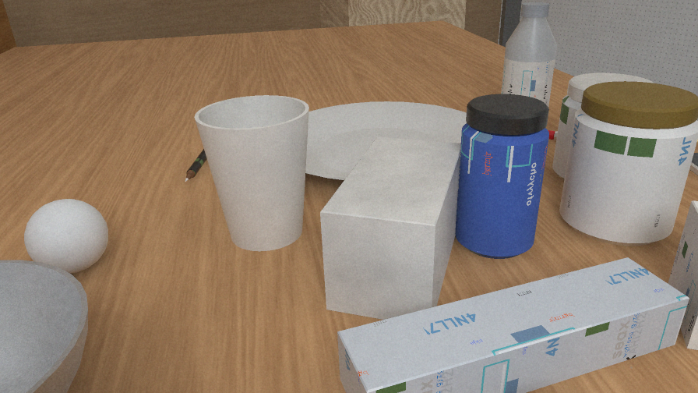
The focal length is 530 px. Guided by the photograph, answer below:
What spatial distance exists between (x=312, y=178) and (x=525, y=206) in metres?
0.24

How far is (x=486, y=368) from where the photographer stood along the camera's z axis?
268 mm

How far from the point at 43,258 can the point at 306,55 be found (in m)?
0.82

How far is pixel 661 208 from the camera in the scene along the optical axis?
0.40 metres

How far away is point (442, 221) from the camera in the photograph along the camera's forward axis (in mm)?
334

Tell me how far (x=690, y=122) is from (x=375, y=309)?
0.26m

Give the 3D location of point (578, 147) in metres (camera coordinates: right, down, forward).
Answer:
(0.179, -0.038, 0.413)

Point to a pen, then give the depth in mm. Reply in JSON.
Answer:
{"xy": [196, 165], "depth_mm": 572}

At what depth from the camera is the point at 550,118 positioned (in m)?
0.70

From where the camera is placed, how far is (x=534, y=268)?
39.3 centimetres

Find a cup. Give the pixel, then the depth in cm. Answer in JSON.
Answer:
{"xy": [258, 166], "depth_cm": 38.5}

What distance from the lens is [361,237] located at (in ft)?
1.06

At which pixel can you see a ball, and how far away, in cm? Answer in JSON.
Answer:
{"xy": [66, 235], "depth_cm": 37.8}

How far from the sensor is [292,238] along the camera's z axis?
43.6cm

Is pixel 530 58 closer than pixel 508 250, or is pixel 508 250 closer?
pixel 508 250

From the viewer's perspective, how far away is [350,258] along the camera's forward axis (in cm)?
33.2

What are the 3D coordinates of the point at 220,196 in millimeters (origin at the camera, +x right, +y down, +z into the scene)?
(-102, 0, 416)

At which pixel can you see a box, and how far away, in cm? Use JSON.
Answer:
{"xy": [516, 334], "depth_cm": 27.7}

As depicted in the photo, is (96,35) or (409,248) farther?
(96,35)

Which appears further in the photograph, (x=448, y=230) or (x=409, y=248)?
(x=448, y=230)

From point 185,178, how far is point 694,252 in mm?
447
